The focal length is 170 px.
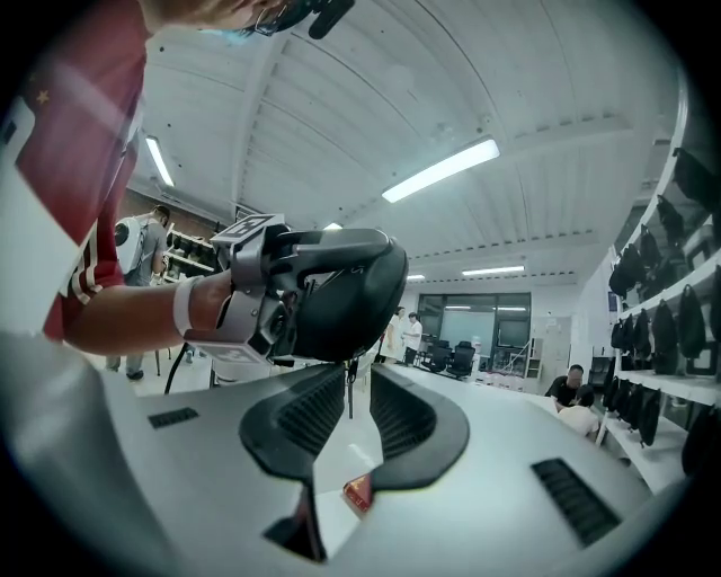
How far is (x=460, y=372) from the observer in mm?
3341

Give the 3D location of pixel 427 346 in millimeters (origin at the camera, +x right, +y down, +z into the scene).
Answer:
(1913, 1844, 4465)

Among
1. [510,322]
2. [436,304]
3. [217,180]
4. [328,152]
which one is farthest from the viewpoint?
[436,304]

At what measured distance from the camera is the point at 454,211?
213.6 centimetres

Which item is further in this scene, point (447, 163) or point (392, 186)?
point (392, 186)

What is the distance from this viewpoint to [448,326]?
14.367ft

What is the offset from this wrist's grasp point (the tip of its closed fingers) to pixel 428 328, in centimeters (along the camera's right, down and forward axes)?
(203.2, 133.3, 461.9)

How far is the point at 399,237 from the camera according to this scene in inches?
126.20

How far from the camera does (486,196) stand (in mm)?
1701

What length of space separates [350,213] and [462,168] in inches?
76.74

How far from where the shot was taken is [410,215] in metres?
2.515

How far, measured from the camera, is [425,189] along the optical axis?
193.1cm

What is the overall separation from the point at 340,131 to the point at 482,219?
220.2 cm

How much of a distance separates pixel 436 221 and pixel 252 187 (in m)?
3.130

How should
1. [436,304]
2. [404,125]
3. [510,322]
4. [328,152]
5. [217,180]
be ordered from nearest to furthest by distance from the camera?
[404,125]
[328,152]
[217,180]
[510,322]
[436,304]

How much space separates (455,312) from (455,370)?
5.123 feet

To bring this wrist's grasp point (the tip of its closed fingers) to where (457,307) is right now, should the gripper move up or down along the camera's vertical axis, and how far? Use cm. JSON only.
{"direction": "down", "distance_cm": 65.7}

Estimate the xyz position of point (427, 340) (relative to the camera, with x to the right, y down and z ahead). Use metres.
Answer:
(1.932, 1.700, 4.537)

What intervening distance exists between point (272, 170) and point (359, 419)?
11.534 ft

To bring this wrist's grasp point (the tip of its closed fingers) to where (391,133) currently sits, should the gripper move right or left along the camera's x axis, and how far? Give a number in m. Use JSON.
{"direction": "right", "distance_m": 0.311}

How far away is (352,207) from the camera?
8.636ft

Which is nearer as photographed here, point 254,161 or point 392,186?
point 392,186

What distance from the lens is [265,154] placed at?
175.9 centimetres

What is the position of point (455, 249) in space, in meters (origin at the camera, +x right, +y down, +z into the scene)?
(1.910, -0.641, 3.107)

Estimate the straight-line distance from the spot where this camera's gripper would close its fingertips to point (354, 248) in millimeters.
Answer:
86

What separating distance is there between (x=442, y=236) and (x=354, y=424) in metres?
3.114

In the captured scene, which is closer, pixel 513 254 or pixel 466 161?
pixel 466 161
